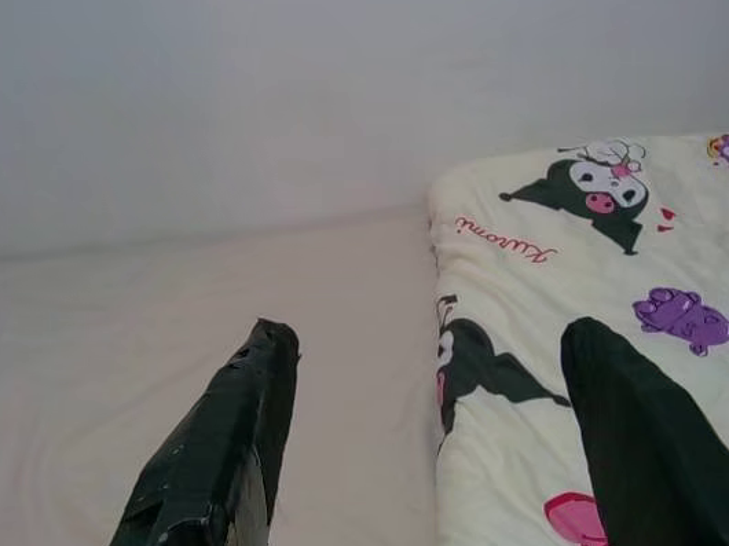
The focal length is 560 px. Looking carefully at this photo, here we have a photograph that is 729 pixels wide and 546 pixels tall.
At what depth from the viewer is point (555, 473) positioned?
474mm

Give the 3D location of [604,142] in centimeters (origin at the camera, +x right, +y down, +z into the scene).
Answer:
(39.4, -21.4, 92.3)

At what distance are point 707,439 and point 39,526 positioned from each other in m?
0.696

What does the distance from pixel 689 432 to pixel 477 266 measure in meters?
0.685

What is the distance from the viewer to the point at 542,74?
93.2cm

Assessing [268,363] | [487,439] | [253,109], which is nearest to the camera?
[268,363]

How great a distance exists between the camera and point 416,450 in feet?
1.952

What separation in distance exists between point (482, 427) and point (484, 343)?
0.394 feet

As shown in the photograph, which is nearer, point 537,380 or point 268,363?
point 268,363

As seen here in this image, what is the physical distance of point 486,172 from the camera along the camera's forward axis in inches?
36.33

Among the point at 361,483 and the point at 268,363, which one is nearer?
the point at 268,363

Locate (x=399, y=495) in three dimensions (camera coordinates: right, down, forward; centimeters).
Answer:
(3.5, 22.2, 55.3)

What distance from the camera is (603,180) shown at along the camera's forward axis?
0.864 metres

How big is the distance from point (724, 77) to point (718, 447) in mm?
1090

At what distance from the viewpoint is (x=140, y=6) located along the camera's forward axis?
0.872 meters

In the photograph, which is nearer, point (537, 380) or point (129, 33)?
point (537, 380)

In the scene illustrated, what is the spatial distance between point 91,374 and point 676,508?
2.780 feet

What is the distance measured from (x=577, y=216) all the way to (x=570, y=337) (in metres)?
0.772

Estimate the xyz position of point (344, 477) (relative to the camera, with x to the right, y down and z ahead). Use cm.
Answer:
(-2.1, 21.4, 58.1)

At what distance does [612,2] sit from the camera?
880 millimetres

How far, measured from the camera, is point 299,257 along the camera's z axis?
0.948 meters

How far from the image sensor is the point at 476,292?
0.703 m

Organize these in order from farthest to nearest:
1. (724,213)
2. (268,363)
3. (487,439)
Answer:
(724,213)
(487,439)
(268,363)
